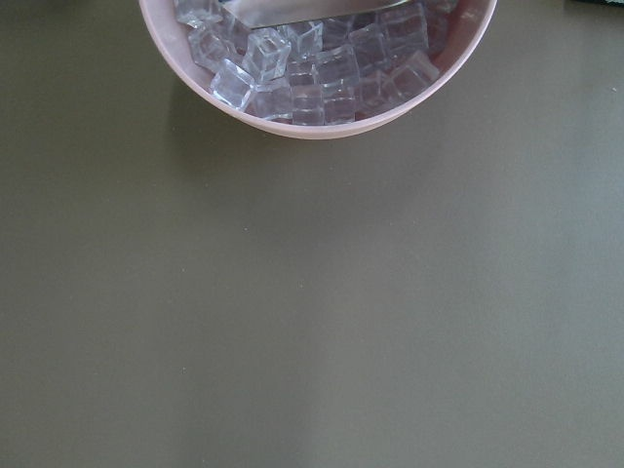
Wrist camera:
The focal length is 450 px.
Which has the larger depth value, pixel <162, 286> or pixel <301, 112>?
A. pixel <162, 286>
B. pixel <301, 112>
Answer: A. pixel <162, 286>
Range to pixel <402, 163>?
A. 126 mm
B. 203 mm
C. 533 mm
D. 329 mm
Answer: D. 329 mm
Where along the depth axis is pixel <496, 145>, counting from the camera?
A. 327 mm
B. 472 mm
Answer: A. 327 mm
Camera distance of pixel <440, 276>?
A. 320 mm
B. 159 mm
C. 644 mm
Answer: A. 320 mm
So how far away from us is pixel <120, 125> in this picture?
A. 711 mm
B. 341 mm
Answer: B. 341 mm
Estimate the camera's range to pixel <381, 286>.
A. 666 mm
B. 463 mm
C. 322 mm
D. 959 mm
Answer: C. 322 mm
